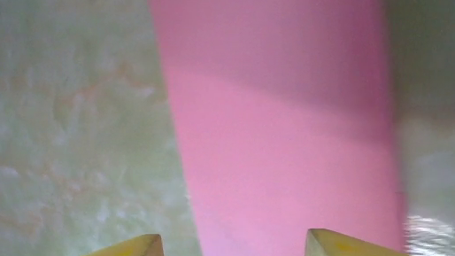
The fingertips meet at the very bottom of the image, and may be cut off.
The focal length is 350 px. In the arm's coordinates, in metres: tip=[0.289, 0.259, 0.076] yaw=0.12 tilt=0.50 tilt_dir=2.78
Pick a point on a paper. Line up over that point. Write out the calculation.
Paper: at (271, 34)
Spot straight below the gripper: (297, 167)
Offset right in the image ≈ -0.010 m
Offset up in the image ≈ 0.057 m
Image right, in the arm's axes = (cos(yaw), sin(yaw)) = (cos(0.12), sin(0.12)) = (0.993, 0.120)
Image up, in the arm's axes = (-sin(yaw), cos(yaw)) = (-0.120, 0.993)
Move = offset right × image right + offset up × image up = -0.010 × (0.993, 0.120) + 0.057 × (-0.120, 0.993) = (-0.017, 0.055) m
New position = tip + move = (0.289, 0.259) + (-0.017, 0.055) = (0.272, 0.314) m
Distance to move = √((-0.017)² + 0.055²) = 0.058 m
Already lined up (within 0.02 m)? 0.058 ≥ 0.02, so no
